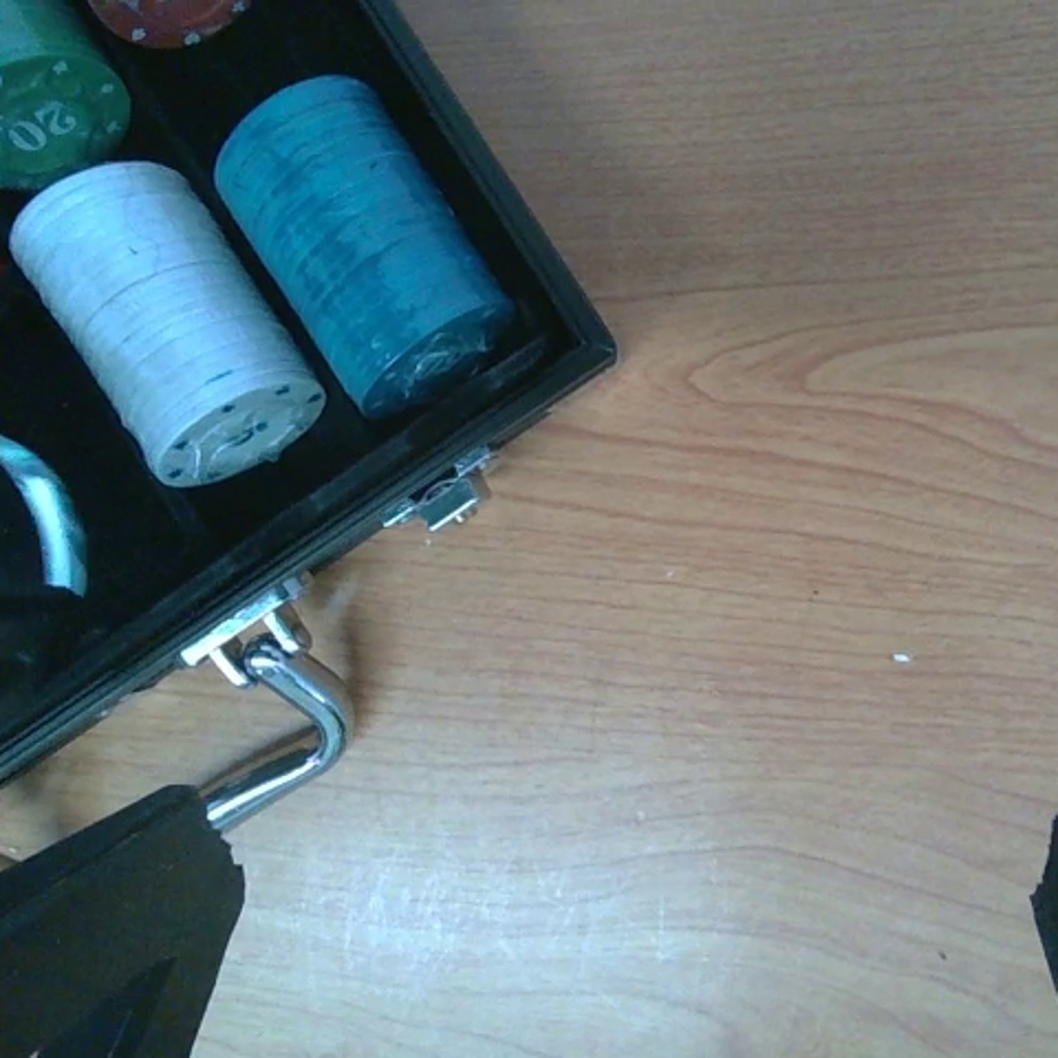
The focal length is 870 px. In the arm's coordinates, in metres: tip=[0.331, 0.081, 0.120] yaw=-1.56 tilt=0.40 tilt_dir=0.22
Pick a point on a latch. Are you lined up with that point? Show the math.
Latch: pixel (435, 497)
Spot straight below the gripper: (675, 646)
Gap right in the picture ≈ -0.048 m
Gap up in the picture ≈ 0.036 m
Picture right, in the arm's axes = (cos(yaw), sin(yaw)) = (cos(-1.56), sin(-1.56)) = (0.011, -1.000)
Picture up, in the arm's axes = (-sin(yaw), cos(yaw)) = (1.000, 0.011)
Move = gap right × picture right + gap up × picture up = -0.048 × (0.011, -1.000) + 0.036 × (1.000, 0.011) = (0.035, 0.048) m
Target = tip + move = (0.331, 0.081) + (0.035, 0.048) = (0.366, 0.129) m
Length of the move = √(0.035² + 0.048²) = 0.059 m
Lined up (within 0.02 m)? 0.059 ≥ 0.02, so no
